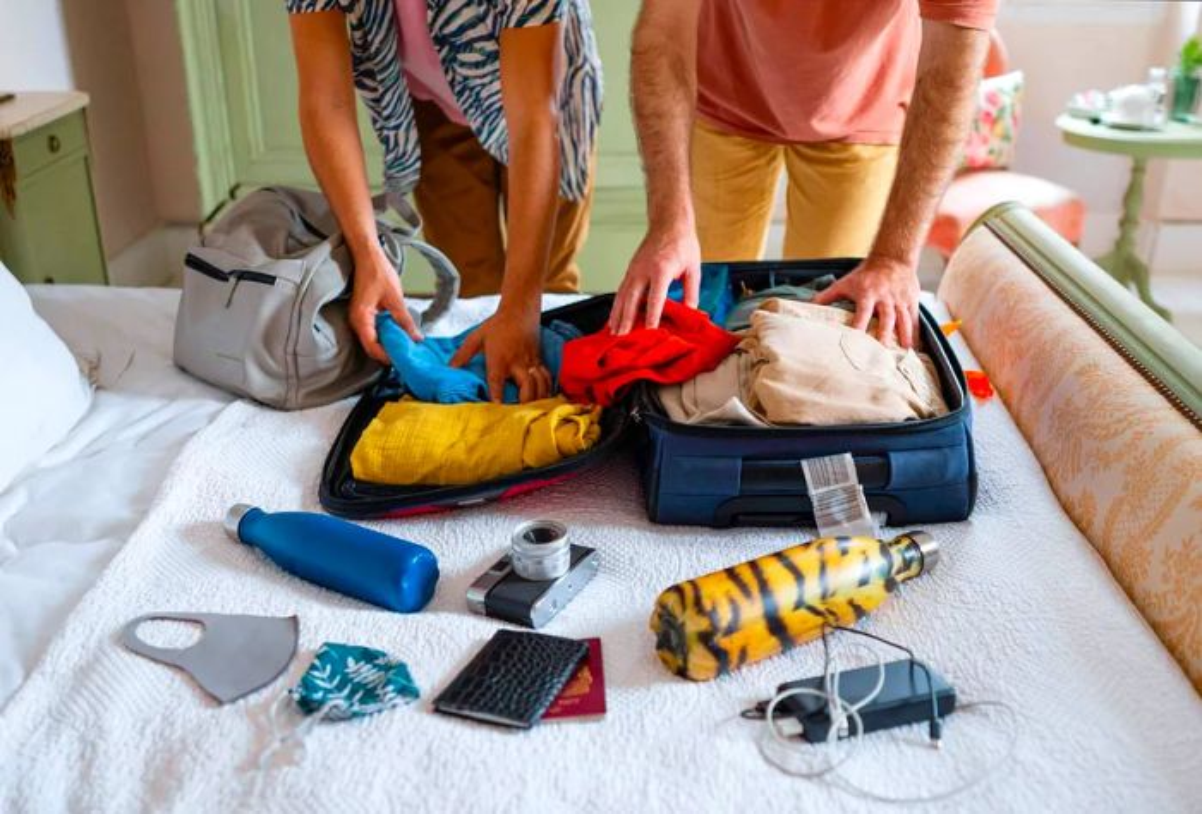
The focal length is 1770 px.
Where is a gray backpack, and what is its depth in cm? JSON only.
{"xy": [285, 301], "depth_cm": 227.9}
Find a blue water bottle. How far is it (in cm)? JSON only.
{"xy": [340, 555], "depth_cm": 188.8}
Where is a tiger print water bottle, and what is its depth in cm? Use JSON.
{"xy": [782, 600], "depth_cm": 178.4}
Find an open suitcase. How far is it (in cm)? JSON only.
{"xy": [713, 450], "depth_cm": 196.4}
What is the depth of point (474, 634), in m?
1.812
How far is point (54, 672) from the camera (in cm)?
175.0
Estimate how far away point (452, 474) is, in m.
2.051
